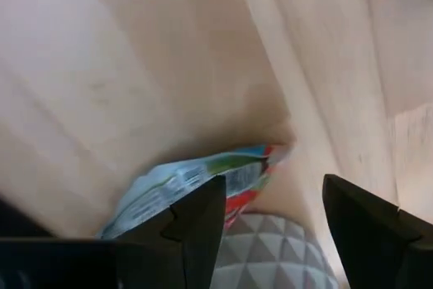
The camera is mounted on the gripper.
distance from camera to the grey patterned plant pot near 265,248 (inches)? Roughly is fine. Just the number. 5
